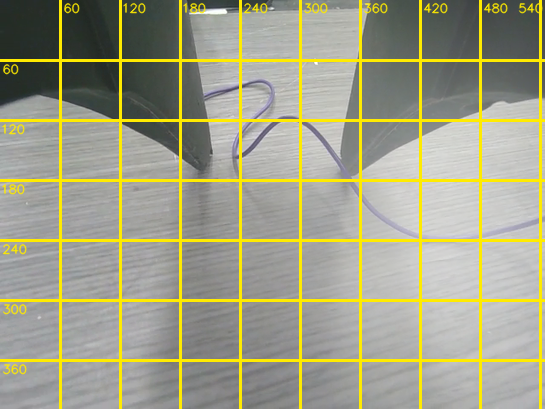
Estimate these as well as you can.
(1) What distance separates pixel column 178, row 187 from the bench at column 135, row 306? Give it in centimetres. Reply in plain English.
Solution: Roughly 5 cm.
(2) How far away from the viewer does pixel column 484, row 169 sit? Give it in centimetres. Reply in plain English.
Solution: Roughly 16 cm.
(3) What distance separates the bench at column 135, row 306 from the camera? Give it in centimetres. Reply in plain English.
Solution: Close to 10 cm.
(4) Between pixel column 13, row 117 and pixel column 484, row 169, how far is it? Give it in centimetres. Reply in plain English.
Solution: Around 23 cm, point to point.
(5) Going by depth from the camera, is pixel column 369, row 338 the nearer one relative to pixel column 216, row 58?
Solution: yes
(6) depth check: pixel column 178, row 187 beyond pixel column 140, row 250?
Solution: yes
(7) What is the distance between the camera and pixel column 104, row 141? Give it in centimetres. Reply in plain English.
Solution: Looks like 16 cm.
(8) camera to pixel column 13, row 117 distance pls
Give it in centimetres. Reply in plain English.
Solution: Approximately 17 cm.
